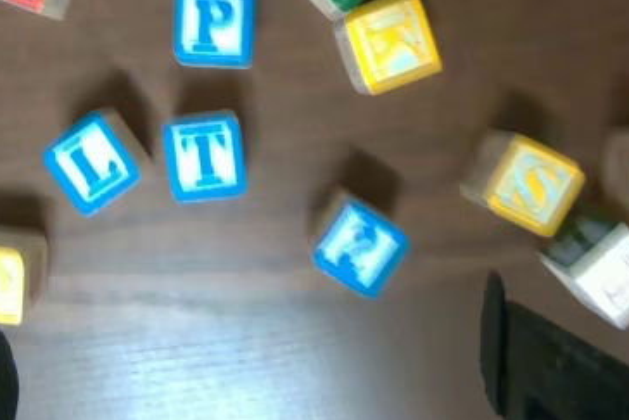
Is the blue-faced cube @ x=206, y=156 at a distance of less than 27 centimetres from the tips of the gripper fingers?
1) No
2) Yes
2)

what's the side-to-side gap from the fingers to the yellow-faced cube @ x=524, y=178
1) 11.6 centimetres to the left
2) 11.6 centimetres to the right
2)

Looking down the gripper's axis, how far ahead of the tips is the yellow-faced cube @ x=524, y=178?
1) 12.9 centimetres
2) 24.6 centimetres
3) 6.7 centimetres
1)

